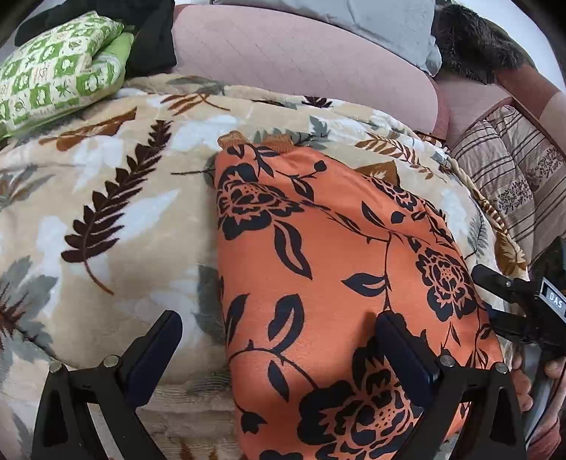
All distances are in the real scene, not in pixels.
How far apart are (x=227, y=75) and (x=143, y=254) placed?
1.128 ft

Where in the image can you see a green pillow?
(51, 73)

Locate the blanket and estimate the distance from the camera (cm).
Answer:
(92, 195), 16.7 cm

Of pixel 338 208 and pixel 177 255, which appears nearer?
pixel 177 255

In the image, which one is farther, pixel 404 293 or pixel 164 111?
pixel 164 111

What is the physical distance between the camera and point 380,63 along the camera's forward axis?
0.37 m

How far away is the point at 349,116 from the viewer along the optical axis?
1.263 feet

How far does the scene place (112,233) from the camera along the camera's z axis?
6.04 inches

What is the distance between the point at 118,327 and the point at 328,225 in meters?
0.16

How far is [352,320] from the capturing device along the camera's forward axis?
0.341 feet

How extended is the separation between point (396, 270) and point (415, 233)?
0.08 metres

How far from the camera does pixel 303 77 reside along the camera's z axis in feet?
1.18

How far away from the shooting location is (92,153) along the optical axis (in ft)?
0.59

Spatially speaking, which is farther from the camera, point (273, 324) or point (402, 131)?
point (402, 131)

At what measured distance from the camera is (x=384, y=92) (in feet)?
1.30

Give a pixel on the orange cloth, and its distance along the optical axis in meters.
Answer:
[333,270], 0.117 meters

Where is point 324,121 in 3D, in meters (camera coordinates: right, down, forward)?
(0.068, -0.178, 0.340)

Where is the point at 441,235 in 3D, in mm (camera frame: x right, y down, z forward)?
(163, 3, 195)

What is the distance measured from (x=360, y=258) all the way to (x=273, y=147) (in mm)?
130

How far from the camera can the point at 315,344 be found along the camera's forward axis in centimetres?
9.4
